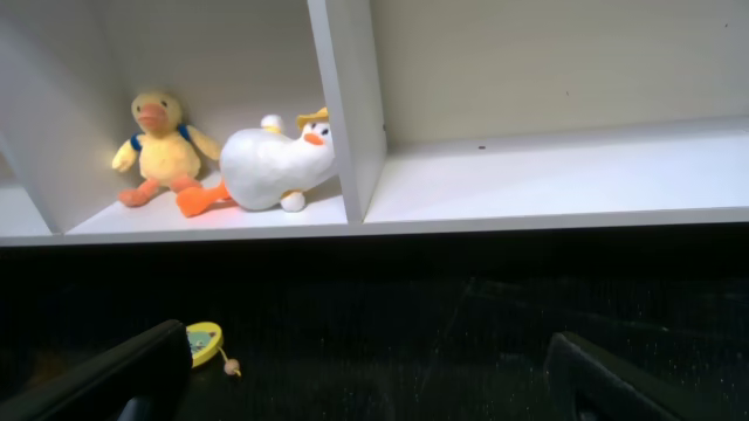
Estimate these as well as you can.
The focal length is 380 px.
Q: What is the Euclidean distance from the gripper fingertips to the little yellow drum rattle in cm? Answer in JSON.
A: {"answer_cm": 29.7}
